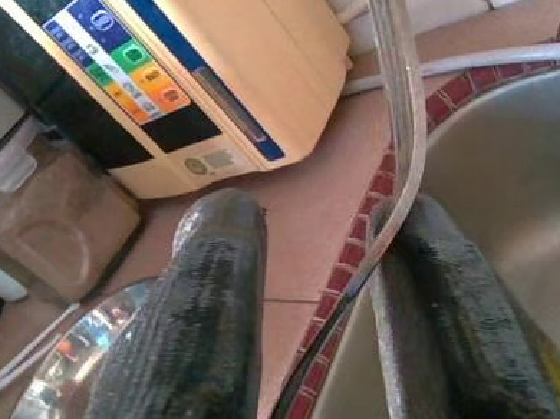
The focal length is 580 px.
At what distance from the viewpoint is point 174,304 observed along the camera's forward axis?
6.7 centimetres

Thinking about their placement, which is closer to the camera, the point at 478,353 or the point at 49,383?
the point at 478,353

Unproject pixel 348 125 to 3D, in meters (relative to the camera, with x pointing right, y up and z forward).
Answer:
(0.052, 0.065, 0.445)

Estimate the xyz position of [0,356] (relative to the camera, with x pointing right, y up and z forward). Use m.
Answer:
(-0.271, -0.142, 0.561)

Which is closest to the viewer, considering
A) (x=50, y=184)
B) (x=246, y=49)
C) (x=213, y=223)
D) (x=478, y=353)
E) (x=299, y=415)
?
(x=478, y=353)

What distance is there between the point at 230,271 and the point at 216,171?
0.39 meters

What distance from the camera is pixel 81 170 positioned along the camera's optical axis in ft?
1.66

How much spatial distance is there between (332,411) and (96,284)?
0.954 feet

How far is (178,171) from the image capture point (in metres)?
0.47

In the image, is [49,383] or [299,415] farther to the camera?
[49,383]

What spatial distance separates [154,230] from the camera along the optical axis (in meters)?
0.53

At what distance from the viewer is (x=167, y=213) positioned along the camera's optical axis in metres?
0.54

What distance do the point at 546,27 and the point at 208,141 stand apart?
0.805ft

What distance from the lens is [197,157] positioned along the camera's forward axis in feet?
1.47

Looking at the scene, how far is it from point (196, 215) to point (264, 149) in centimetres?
32.3

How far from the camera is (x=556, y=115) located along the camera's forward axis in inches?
14.43

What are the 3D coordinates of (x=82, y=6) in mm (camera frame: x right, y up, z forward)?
(-129, 132, 367)

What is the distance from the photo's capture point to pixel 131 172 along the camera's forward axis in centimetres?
51.0

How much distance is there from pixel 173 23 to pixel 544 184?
27.8 cm

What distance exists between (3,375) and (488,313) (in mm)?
548

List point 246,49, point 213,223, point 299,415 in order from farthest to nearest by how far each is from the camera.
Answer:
point 246,49 > point 299,415 > point 213,223

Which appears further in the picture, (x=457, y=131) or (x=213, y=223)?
(x=457, y=131)

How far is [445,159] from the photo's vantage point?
0.40 m
